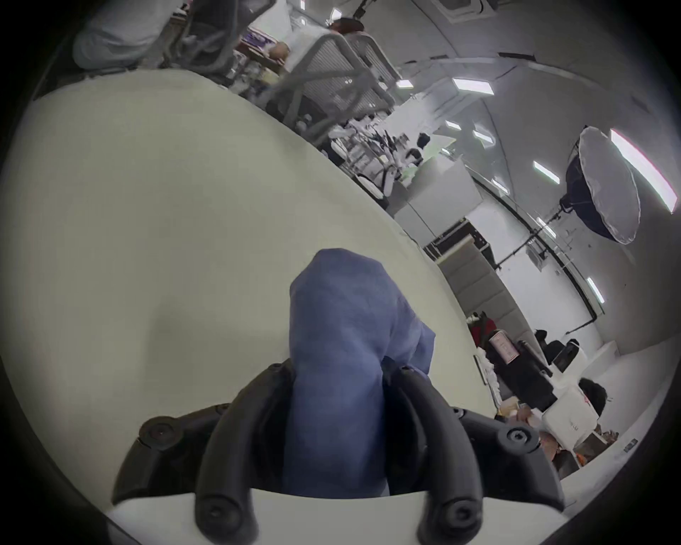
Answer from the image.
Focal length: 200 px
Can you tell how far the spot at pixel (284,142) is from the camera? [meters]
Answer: 0.54 meters
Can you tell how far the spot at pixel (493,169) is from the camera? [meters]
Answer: 5.84 meters
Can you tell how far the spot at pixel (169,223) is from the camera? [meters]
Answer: 0.14 meters
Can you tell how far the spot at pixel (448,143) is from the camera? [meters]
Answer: 2.84 meters
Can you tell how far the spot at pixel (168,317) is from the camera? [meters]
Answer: 0.11 meters
